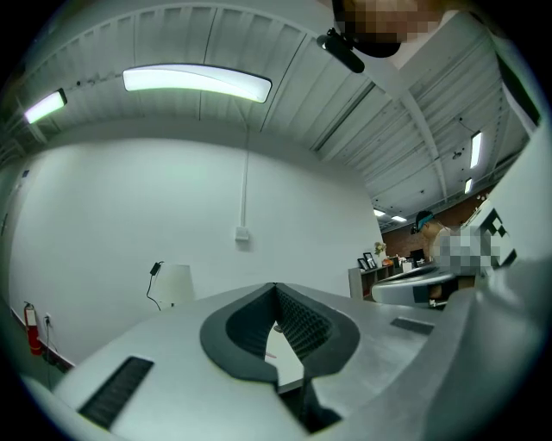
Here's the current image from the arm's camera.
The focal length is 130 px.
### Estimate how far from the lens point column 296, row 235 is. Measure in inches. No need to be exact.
From the lens, point column 296, row 235 is about 41 in away.

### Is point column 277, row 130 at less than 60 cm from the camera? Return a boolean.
false

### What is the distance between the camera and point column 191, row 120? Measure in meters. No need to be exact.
From the viewpoint of this photo, point column 191, row 120 is 1.05 m away.

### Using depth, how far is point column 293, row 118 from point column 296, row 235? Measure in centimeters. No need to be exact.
In the real scene, point column 293, row 118 and point column 296, row 235 are separated by 130 cm, point to point.

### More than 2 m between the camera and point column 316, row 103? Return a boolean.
false

